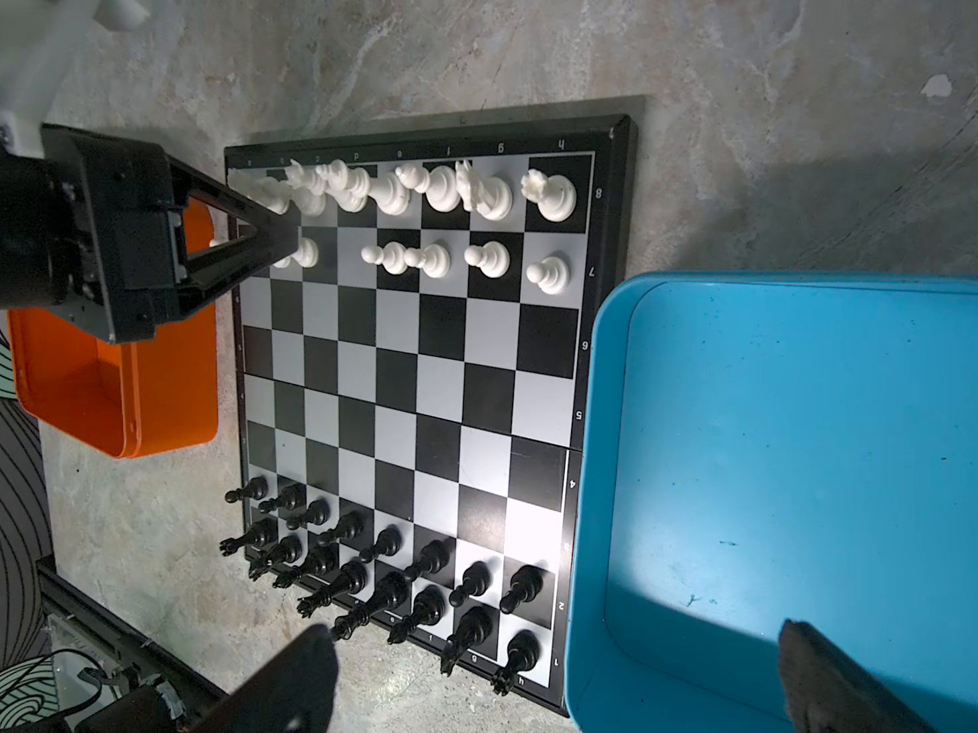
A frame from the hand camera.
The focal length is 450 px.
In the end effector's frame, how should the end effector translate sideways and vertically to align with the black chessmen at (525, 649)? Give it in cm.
left by 1.4cm, then down by 13.6cm
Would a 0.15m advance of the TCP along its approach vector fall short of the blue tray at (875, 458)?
no
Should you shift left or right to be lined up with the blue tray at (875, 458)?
right
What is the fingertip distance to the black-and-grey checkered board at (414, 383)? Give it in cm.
about 19.0cm
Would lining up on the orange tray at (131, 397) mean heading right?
no
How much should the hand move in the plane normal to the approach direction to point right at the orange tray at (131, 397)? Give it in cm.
left by 29.6cm, then down by 5.7cm
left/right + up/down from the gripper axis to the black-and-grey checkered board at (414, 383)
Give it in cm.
left by 7.7cm, then down by 2.4cm
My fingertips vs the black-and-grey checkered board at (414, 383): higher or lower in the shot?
lower
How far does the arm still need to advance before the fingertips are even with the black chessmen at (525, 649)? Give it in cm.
about 9.6cm
